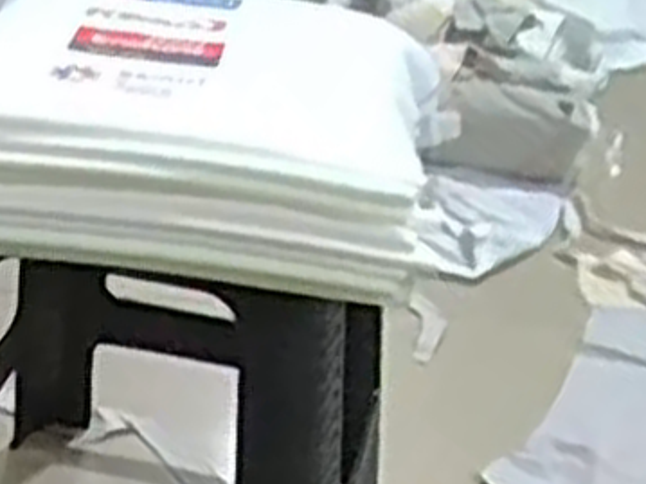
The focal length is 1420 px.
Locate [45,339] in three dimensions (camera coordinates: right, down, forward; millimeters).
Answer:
(-252, 88, 1278)

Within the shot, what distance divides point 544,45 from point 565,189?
0.18 meters

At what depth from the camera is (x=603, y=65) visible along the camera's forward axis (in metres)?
2.10

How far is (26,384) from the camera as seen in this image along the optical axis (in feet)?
4.27

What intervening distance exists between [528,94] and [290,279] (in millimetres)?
936

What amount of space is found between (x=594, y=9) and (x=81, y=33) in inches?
46.33

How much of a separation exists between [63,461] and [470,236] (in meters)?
0.58

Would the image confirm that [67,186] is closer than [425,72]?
Yes

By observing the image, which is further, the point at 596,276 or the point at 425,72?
the point at 596,276

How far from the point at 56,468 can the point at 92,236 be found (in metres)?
0.50

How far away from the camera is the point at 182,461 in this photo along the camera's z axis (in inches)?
53.90

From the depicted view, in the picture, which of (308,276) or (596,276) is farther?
(596,276)

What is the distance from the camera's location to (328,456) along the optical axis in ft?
3.41

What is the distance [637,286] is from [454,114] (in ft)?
1.00

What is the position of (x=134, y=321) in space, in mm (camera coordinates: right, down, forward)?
(-171, 71, 1279)

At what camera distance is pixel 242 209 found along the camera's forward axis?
0.82 metres

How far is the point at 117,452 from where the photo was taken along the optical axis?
53.22 inches

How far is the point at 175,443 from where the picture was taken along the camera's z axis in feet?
4.46

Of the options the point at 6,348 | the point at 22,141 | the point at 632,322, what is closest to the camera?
the point at 22,141

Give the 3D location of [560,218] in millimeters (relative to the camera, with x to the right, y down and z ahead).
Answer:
(282, -27, 1743)

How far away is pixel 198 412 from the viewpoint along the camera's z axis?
132.0 cm

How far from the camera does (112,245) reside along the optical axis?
859 millimetres

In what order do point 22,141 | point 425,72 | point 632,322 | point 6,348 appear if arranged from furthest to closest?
point 632,322 → point 6,348 → point 425,72 → point 22,141
